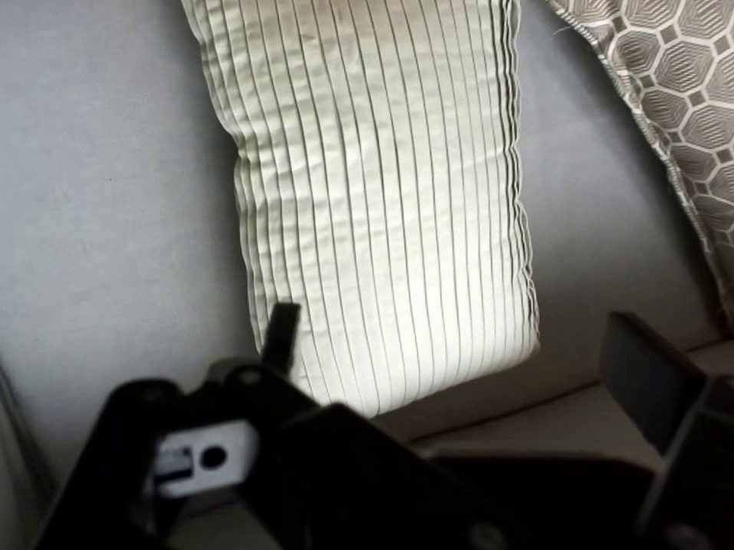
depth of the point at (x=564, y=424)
58.9 centimeters
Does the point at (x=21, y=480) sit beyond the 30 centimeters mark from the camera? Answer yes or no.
Yes
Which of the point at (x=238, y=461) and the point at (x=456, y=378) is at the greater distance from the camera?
The point at (x=456, y=378)
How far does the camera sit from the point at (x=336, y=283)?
43.2 centimeters
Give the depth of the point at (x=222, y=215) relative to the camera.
52.5 centimeters
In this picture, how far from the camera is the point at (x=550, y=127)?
59.6 centimeters
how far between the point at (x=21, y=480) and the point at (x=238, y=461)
55.4 centimeters
